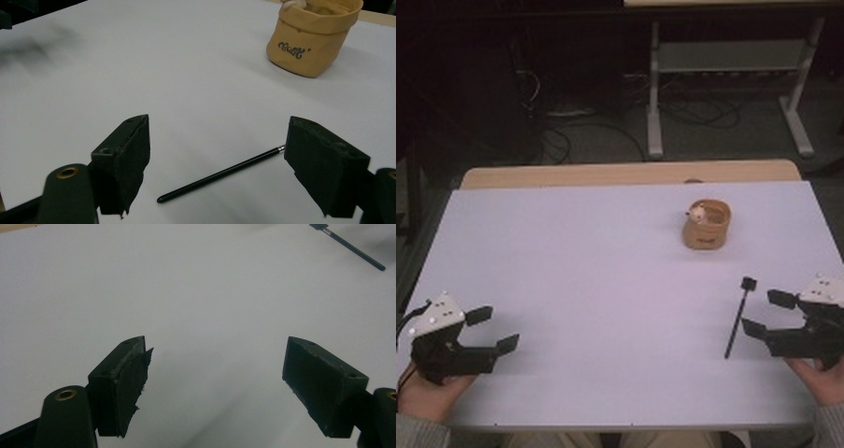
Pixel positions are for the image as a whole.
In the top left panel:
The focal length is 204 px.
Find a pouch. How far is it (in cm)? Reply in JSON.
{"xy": [311, 38], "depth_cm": 21.4}
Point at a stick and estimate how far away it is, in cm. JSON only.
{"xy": [220, 175], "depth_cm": 17.5}
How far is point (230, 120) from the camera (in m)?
0.216
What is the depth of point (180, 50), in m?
0.323
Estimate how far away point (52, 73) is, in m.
0.322
